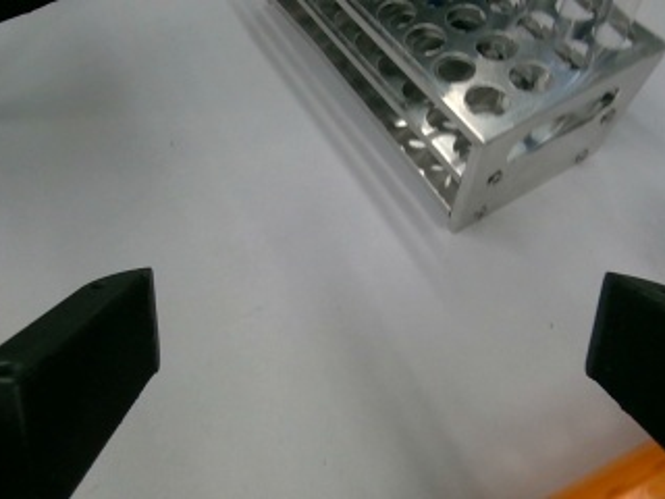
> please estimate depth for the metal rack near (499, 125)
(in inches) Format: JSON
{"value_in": 7.3}
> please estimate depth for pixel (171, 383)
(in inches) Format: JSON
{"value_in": 8.8}
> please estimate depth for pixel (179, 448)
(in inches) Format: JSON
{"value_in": 8.3}
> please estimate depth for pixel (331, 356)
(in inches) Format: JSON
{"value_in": 8.8}
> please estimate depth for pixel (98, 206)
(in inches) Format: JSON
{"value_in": 10.9}
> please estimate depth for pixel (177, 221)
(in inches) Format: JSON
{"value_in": 10.5}
